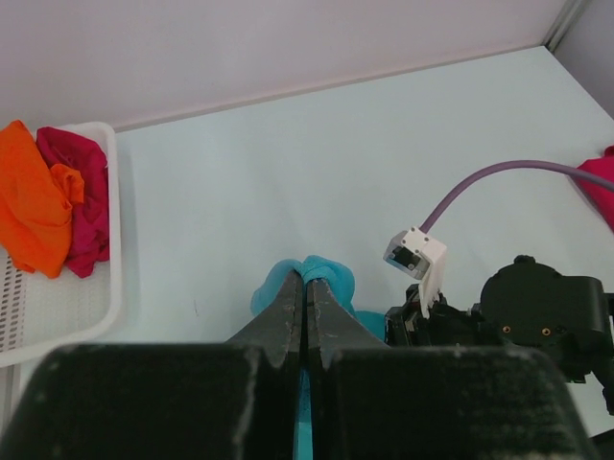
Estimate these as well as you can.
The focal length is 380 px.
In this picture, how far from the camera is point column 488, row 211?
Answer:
Approx. 63.9 cm.
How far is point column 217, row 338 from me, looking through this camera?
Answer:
Approx. 53.5 cm.
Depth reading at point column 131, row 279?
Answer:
Approx. 57.7 cm.
